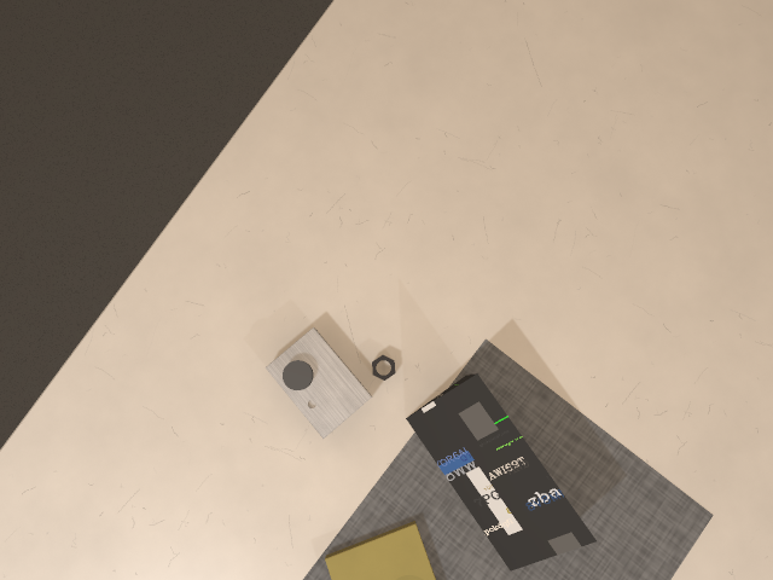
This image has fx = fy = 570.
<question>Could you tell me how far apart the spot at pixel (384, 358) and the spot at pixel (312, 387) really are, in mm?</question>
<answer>65</answer>
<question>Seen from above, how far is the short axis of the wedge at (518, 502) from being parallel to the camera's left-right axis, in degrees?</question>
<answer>38</answer>
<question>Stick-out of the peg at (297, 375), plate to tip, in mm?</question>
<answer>7</answer>
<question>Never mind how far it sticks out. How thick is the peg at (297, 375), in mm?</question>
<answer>25</answer>
